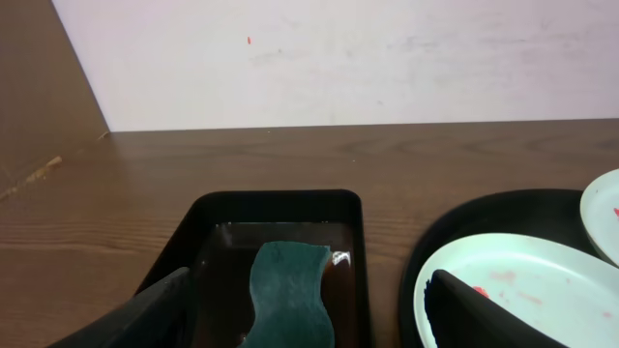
Q: Find a sponge and give the pixel.
A: column 288, row 290
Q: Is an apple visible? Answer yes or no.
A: no
Q: For the log: distance between pixel column 484, row 16 and pixel column 366, row 139? Tell me briefly.
A: Around 263 millimetres.
